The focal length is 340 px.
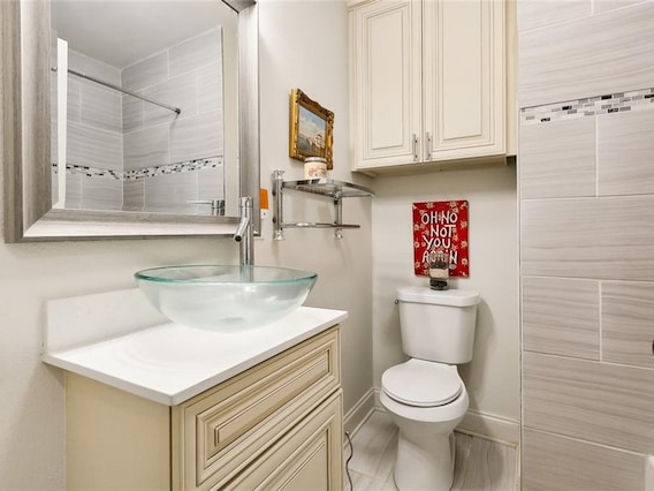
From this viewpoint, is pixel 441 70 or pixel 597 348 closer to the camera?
pixel 597 348

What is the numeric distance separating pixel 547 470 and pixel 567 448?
115 millimetres

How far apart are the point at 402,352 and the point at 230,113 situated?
1.60m

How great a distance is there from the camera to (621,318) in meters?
1.10

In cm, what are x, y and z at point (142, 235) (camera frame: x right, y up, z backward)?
(-43, 2, -80)

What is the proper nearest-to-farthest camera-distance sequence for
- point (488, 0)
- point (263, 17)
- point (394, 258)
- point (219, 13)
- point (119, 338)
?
point (119, 338)
point (219, 13)
point (263, 17)
point (488, 0)
point (394, 258)

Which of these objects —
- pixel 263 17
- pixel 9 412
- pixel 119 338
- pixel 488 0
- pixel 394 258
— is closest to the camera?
pixel 9 412

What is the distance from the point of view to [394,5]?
171 cm

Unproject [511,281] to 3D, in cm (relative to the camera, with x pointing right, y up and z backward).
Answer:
(96, -19, -173)

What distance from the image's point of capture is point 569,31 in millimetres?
1172

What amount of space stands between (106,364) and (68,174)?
0.40m

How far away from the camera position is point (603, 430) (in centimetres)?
113

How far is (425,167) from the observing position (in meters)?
1.82

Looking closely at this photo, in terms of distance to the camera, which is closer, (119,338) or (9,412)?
(9,412)

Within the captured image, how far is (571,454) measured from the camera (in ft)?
3.86

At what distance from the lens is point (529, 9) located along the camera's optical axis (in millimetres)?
1235

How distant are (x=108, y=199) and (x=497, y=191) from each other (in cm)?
171

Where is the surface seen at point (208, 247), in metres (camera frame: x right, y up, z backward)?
(-0.35, 0.00, -1.00)

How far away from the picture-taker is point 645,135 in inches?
42.0

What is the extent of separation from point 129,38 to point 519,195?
1.31 m

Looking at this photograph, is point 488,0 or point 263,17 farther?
point 488,0

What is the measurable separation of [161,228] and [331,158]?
3.12 feet

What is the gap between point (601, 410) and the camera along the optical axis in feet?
3.71
